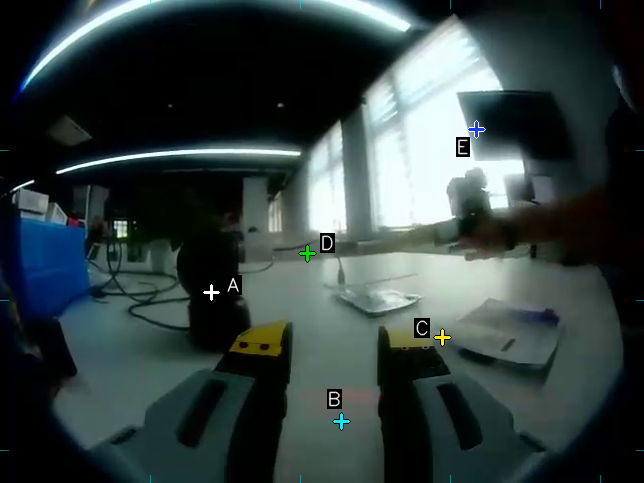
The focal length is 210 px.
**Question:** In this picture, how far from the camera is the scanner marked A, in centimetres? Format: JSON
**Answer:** {"answer_cm": 23.1}

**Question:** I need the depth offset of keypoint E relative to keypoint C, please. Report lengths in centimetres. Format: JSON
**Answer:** {"answer_cm": 55.8}

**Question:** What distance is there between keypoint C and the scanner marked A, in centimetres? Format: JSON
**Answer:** {"answer_cm": 31.4}

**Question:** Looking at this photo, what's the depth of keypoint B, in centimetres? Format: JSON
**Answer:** {"answer_cm": 12.7}

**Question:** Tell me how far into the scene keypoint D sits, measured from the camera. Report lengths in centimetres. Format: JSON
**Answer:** {"answer_cm": 128.6}

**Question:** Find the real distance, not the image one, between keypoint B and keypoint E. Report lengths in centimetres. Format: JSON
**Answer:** {"answer_cm": 126.3}

